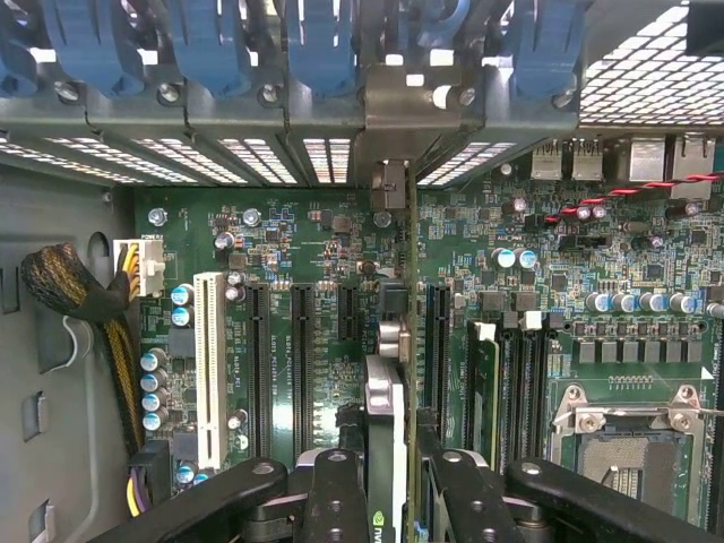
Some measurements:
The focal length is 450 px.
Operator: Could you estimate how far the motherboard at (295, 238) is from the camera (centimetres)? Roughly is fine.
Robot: 20
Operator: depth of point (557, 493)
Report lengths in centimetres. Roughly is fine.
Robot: 9
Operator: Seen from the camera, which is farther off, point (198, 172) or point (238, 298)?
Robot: point (238, 298)
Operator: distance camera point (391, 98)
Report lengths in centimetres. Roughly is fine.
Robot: 9
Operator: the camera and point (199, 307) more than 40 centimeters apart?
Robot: no
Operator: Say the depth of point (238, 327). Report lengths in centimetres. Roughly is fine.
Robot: 20
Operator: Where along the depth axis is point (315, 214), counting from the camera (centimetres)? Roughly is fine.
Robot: 20
